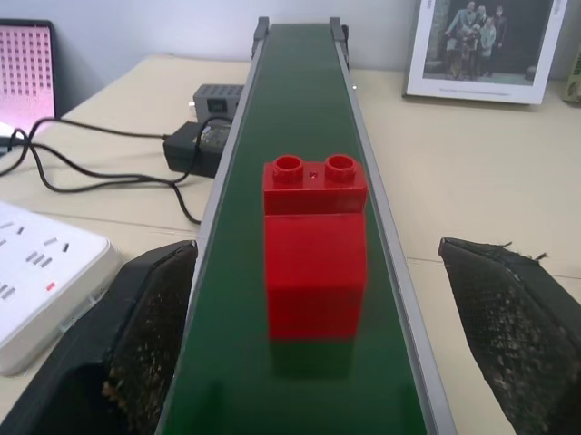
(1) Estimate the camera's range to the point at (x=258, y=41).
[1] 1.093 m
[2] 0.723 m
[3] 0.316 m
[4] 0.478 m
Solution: [4]
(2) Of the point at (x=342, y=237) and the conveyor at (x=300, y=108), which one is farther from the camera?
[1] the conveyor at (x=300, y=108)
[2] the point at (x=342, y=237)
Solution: [1]
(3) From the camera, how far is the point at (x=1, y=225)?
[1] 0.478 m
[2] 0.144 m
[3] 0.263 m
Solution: [3]
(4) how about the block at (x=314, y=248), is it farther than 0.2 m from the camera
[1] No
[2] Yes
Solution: [1]
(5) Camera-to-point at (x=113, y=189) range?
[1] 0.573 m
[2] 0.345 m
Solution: [2]
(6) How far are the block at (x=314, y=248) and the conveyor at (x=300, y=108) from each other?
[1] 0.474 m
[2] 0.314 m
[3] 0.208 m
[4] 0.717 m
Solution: [3]
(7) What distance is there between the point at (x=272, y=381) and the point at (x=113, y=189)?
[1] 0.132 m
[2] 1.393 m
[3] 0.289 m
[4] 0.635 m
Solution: [3]
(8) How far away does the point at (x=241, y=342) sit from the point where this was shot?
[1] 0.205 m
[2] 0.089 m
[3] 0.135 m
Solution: [3]
